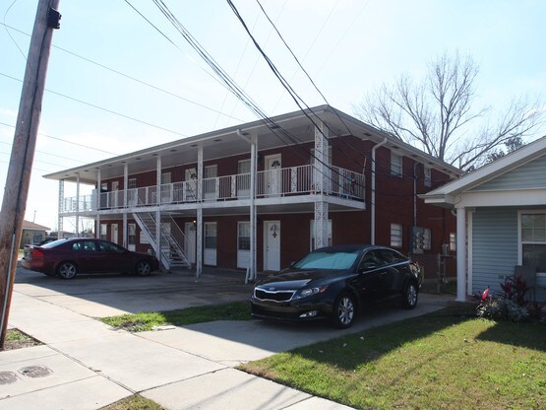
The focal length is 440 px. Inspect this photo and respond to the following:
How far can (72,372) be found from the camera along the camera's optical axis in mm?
5259

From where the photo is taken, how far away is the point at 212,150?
62.9 ft

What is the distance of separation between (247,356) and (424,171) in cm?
1667

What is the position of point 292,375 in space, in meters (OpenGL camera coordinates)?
(0.23, -1.99, -5.11)

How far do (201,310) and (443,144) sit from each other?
1181 inches

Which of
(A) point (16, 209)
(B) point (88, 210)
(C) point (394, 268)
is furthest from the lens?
(B) point (88, 210)

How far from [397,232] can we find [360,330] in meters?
11.0

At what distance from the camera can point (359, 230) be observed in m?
16.0

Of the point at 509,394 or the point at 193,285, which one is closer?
the point at 509,394

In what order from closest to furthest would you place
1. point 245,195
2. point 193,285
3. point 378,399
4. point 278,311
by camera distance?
1. point 378,399
2. point 278,311
3. point 193,285
4. point 245,195

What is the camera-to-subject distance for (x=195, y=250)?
2199 centimetres

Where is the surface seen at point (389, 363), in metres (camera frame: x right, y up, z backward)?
(1.48, -2.01, -5.62)

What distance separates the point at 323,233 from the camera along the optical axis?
13.5 metres

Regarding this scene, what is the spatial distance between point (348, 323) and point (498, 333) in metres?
2.50

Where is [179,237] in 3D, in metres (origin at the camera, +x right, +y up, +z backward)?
(-4.85, -1.66, -22.63)

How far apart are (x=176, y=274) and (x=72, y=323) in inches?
430

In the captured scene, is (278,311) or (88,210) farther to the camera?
(88,210)

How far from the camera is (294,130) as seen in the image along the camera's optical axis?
15.8m

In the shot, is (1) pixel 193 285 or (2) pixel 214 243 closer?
(1) pixel 193 285

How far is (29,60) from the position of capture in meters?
6.43

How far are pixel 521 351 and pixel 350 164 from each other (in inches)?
406

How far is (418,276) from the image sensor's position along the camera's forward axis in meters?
10.9

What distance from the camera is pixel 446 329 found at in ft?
25.6
